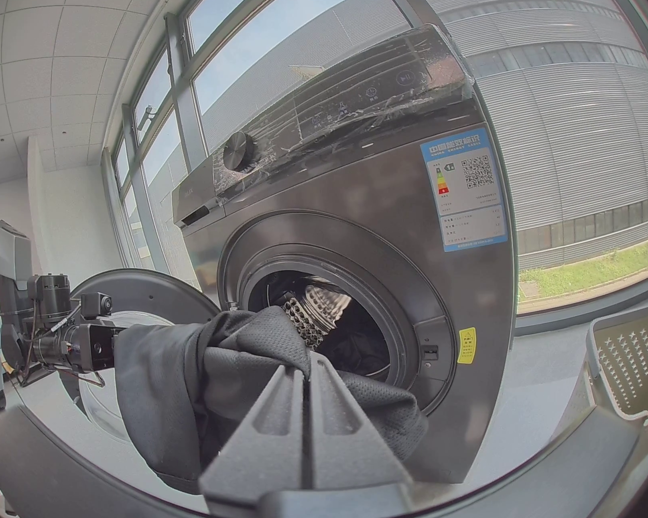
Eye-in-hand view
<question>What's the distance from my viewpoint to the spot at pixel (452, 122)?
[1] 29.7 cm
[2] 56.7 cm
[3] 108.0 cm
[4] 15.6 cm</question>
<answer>[4]</answer>
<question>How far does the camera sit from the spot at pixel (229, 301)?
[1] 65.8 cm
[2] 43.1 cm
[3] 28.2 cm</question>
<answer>[2]</answer>
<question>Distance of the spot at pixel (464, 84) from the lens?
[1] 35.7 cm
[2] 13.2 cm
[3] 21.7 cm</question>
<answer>[2]</answer>
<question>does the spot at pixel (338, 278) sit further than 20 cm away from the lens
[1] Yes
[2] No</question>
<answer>[1]</answer>
